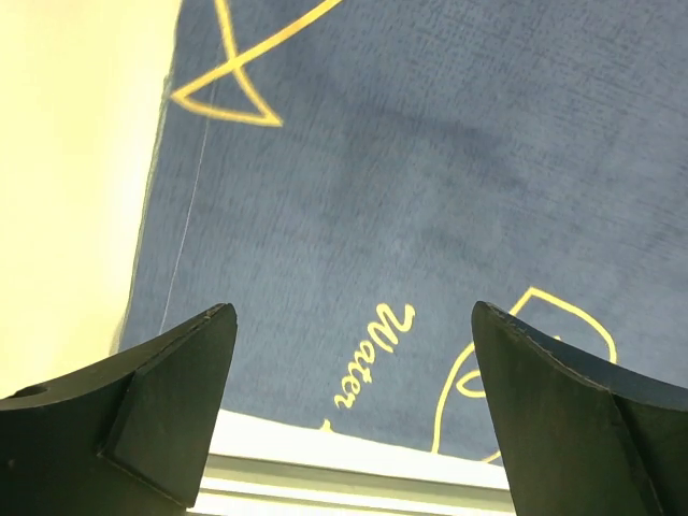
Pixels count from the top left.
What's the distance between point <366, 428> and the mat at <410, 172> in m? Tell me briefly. Close to 0.185m.
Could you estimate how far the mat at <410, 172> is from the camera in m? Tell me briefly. Around 0.216m.
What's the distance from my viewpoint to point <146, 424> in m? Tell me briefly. About 0.087m.
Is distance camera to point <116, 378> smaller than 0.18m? Yes.
